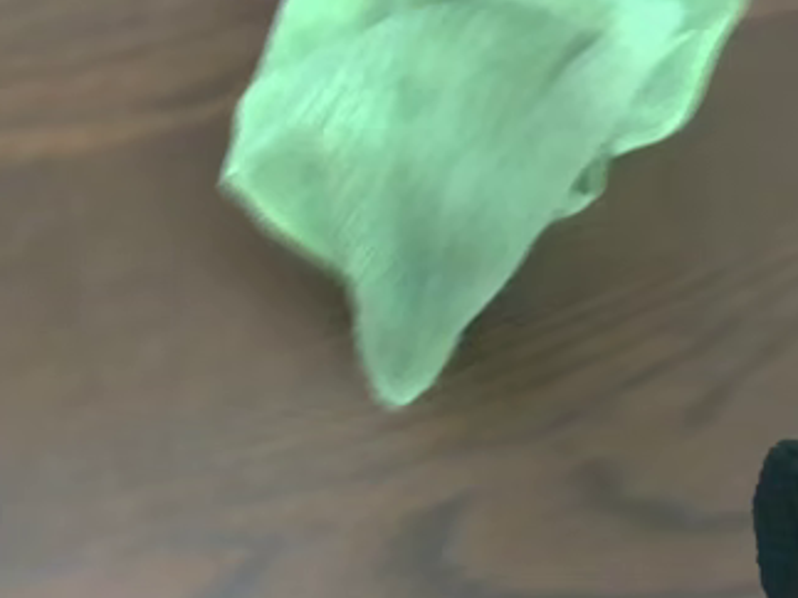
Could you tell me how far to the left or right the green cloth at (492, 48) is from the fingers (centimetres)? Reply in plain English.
The arm's lateral step to align the jaws with the green cloth at (492, 48) is 5.2 cm right.

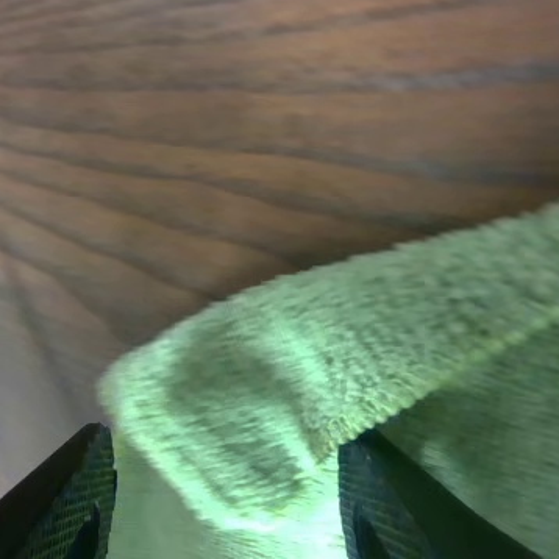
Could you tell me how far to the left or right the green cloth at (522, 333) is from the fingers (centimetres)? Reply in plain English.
The arm's lateral step to align the jaws with the green cloth at (522, 333) is 4.5 cm right.

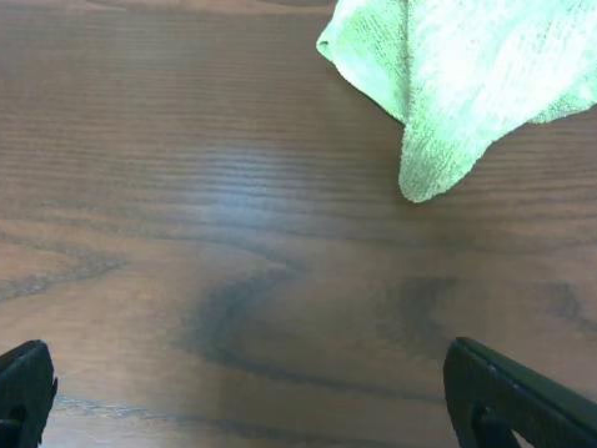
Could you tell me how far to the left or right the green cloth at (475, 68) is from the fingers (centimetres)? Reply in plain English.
The arm's lateral step to align the jaws with the green cloth at (475, 68) is 10.6 cm right.

